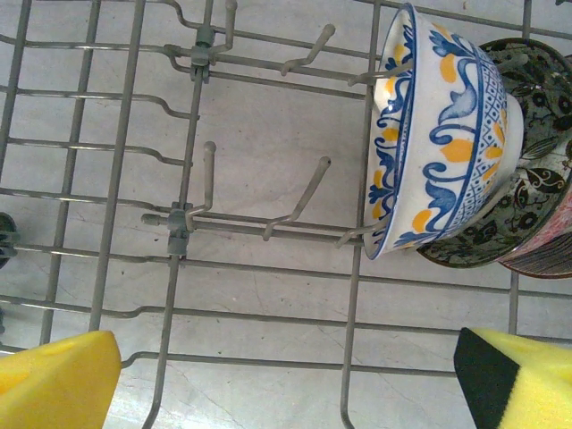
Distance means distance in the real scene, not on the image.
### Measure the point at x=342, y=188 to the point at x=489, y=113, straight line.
5.1 inches.

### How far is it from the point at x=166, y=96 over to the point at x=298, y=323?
7.2 inches.

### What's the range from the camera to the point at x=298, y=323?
9.5 inches.

